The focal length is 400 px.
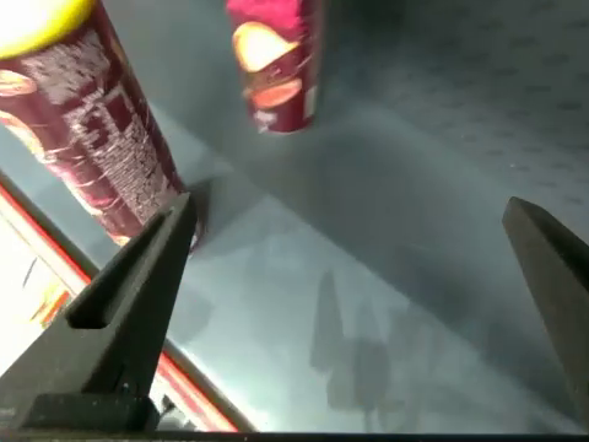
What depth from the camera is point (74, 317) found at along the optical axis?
0.263ft

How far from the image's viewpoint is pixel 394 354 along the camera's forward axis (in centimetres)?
29.5

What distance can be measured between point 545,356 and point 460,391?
74 mm

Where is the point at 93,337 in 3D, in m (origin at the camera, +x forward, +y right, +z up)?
(0.075, -0.036, -0.021)

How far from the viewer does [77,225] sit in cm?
35.0

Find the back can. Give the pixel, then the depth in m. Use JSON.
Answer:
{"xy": [275, 62], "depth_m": 0.323}

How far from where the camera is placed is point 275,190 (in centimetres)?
36.9

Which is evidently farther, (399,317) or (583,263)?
(399,317)

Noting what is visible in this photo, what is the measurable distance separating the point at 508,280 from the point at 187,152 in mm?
311

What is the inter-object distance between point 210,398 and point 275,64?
258 millimetres

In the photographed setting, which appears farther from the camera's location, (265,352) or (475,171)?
(475,171)

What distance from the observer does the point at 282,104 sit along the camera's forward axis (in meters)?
0.36

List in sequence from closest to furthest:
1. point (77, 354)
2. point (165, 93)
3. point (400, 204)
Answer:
point (77, 354), point (400, 204), point (165, 93)

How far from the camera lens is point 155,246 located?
98 mm

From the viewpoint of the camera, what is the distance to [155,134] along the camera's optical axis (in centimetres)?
25.1

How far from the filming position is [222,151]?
393 millimetres

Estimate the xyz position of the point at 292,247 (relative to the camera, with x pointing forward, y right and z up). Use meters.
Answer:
(0.340, -0.001, -0.022)

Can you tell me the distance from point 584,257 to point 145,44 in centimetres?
48.7
